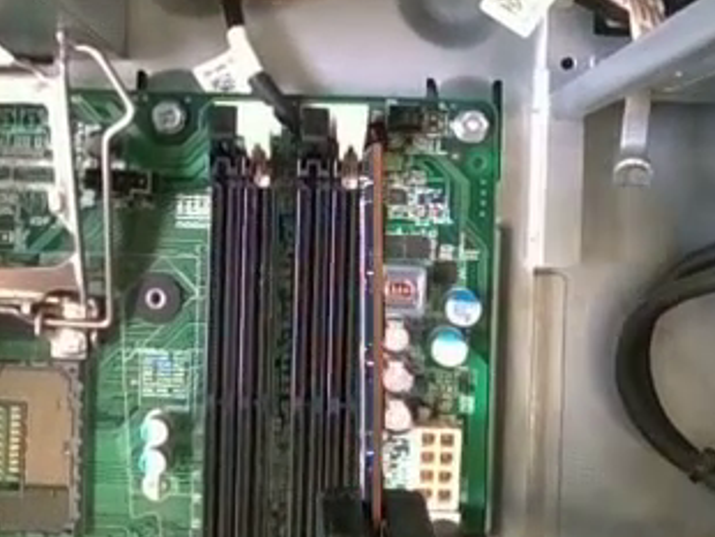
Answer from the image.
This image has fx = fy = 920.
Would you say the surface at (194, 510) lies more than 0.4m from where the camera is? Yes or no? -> no
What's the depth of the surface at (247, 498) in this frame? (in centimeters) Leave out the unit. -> 21.4
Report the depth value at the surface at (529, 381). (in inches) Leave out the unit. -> 9.1
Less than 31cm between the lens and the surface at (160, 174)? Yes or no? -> yes
